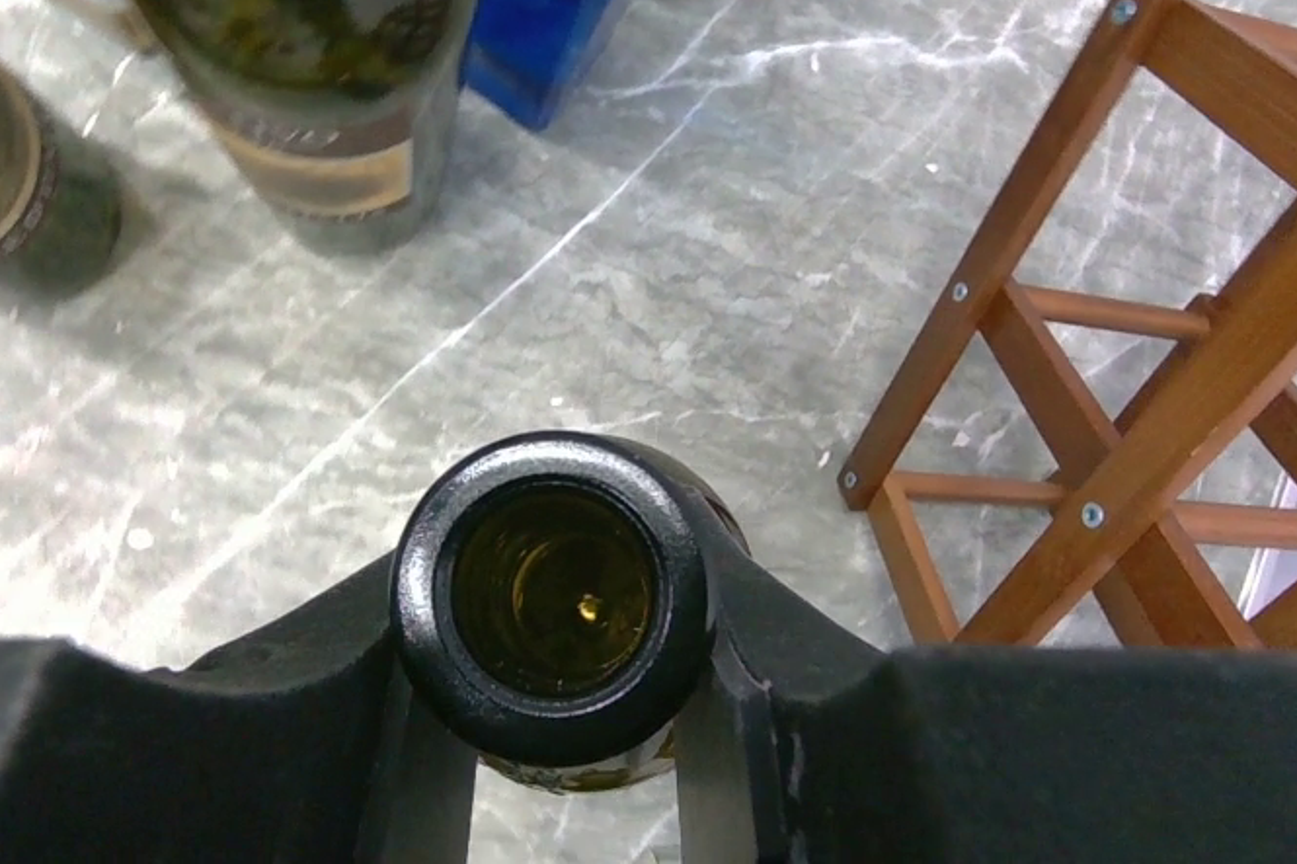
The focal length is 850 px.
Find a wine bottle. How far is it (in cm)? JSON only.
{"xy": [529, 601], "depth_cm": 10.4}
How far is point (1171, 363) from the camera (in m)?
0.362
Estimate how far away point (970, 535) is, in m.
0.414
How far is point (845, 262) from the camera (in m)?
0.401
